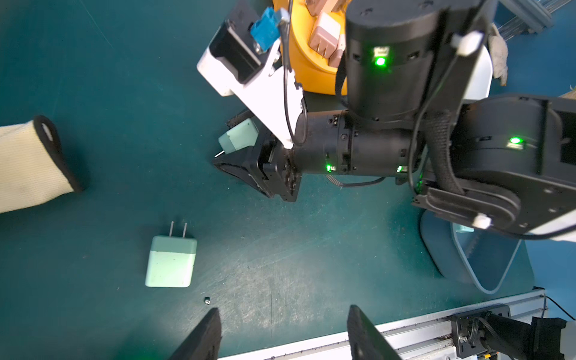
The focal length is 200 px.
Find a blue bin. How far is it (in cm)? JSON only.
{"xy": [463, 263], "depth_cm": 32.7}
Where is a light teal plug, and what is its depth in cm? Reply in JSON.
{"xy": [172, 251], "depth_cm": 20.0}
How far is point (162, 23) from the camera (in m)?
0.244
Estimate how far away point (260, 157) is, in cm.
18.4
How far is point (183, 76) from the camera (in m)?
0.246
